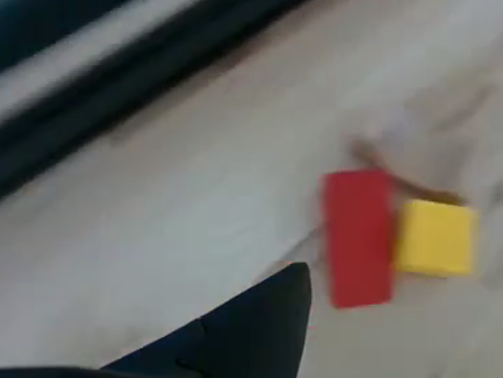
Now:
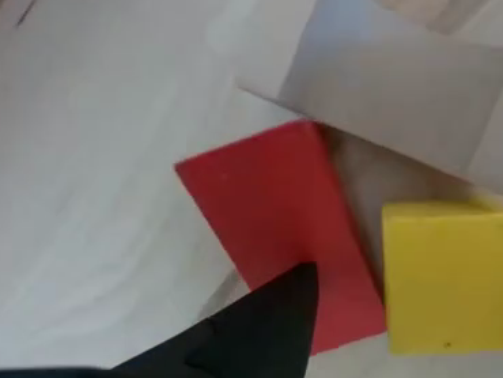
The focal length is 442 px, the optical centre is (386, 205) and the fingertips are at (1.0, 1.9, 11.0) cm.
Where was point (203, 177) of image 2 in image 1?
[336, 184]
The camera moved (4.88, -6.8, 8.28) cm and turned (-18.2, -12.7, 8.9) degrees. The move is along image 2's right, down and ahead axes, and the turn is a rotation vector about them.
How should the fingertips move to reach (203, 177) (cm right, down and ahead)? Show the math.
Same point in image 1: (336, 184)
Lens distortion: small
With the camera's turn undone = (336, 184) rotated by (18.2, 12.7, -8.9) degrees = (420, 37)
Disparity in x = 420 - 203 = 217 px
Pixels from centre = 420 - 386 = 34 px
Depth = (focal length * move right - pixels from centre * move ahead) / disparity = (442 * 4.88 - 34 * 8.28) / 217 = (2156.96 - 281.52) / 217 = 1875.44 / 217 = 8.6 cm
Right of the camera = (x - centre x) * depth / focal length = (203 - 386) * 8.6 / 442 = -3.6 cm
Down from the camera = (y - centre y) * depth / focal length = (177 - 205) * 8.6 / 442 = -0.5 cm
From the fingertips = (right, down, depth) - fingertips = (-3.6, -0.5, 8.6) - (1.0, 1.9, 11.0) = (-4.6, -2.4, -2.4) cm
Between the fingers? no
